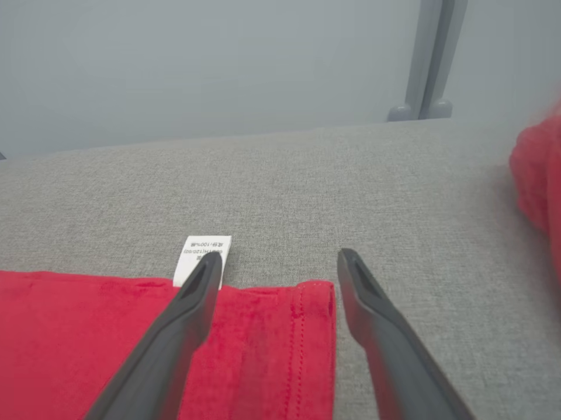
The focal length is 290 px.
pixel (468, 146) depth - 23 cm
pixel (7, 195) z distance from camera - 27 cm
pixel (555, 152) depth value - 13 cm
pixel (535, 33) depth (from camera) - 46 cm
